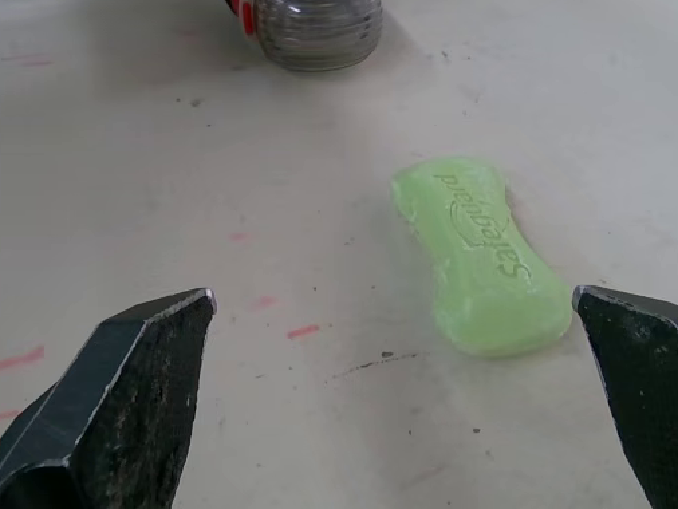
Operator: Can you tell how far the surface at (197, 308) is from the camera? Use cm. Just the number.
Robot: 9.5
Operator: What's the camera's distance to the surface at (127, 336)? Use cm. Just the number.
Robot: 7.1
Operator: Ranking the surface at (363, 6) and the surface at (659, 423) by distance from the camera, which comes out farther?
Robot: surface at (363, 6)
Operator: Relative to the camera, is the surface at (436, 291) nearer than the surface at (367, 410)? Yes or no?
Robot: no
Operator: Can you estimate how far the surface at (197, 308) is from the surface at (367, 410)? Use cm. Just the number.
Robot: 8.9
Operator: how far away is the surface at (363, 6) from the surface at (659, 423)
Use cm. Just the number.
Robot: 27.3
